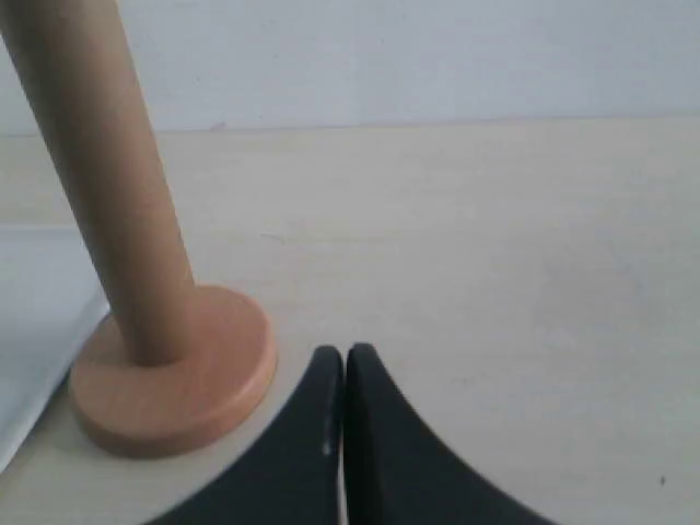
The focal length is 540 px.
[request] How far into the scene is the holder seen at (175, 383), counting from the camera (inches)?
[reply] 12.6 in from the camera.
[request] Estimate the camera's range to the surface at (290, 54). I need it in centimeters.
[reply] It's about 62.2 cm away.
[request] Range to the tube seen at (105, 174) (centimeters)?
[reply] It's about 25.9 cm away.
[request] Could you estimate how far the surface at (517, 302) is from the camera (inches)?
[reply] Its depth is about 15.5 in.
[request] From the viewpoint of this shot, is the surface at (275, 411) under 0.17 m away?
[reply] No.
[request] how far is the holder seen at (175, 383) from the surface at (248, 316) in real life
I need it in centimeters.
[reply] The distance is about 6.6 cm.
